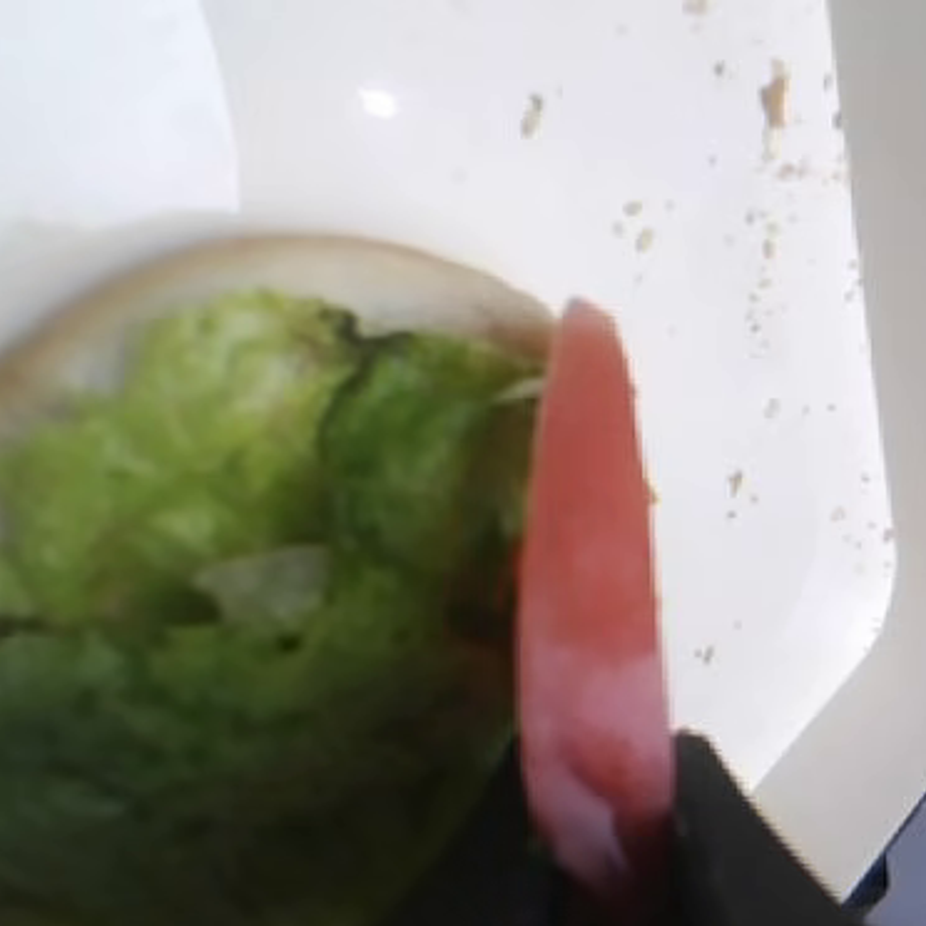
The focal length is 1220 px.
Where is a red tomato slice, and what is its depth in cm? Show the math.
Position in the image: (586, 601)
Opposite edges: (524, 752), (670, 740)
Size in pixels = √((670 − 524)² + (752 − 740)²) = 146 px
True size ≈ 1.2 cm
Depth = focal length × true size / size in pixels = 1220 × 1.2 / 146 = 10.0 cm
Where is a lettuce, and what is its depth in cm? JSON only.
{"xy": [177, 673], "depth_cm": 10.4}
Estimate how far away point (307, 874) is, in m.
0.121
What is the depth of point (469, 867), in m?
0.089
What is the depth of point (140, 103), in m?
0.112
